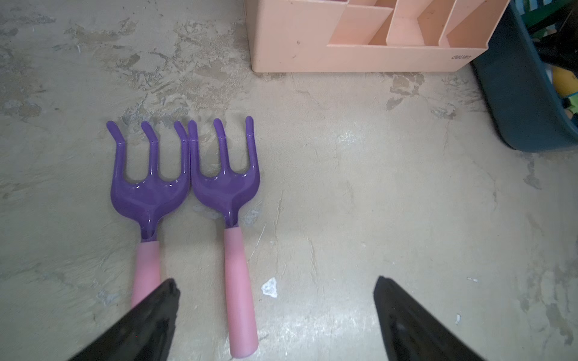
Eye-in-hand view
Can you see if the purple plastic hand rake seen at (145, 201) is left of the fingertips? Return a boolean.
True
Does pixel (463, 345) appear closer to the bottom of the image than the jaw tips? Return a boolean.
True.
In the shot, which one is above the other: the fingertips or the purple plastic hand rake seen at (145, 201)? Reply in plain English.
In the shot, the purple plastic hand rake seen at (145, 201) is above the fingertips.
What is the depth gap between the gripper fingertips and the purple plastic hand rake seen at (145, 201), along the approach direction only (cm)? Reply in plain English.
In the pointing direction, the distance still to close between the jaws and the purple plastic hand rake seen at (145, 201) is 10.3 centimetres.
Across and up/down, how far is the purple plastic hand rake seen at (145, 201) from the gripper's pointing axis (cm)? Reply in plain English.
In the tool frame, pointing the fingers straight at the purple plastic hand rake seen at (145, 201) calls for a shift of 13.1 centimetres to the left and 2.2 centimetres down.
